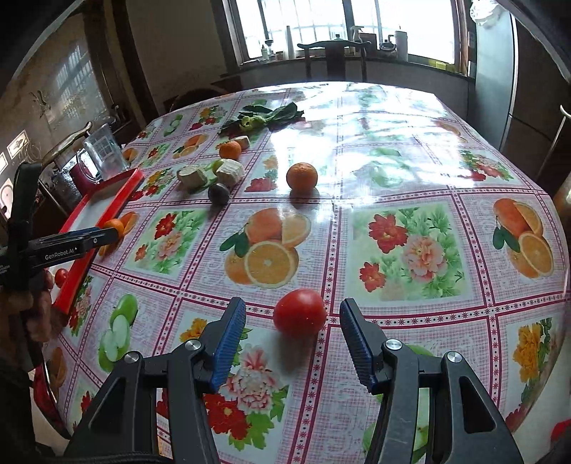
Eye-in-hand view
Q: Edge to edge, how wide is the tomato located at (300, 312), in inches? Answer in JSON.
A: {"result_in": 1.3}
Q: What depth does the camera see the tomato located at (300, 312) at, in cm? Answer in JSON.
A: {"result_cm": 12.5}
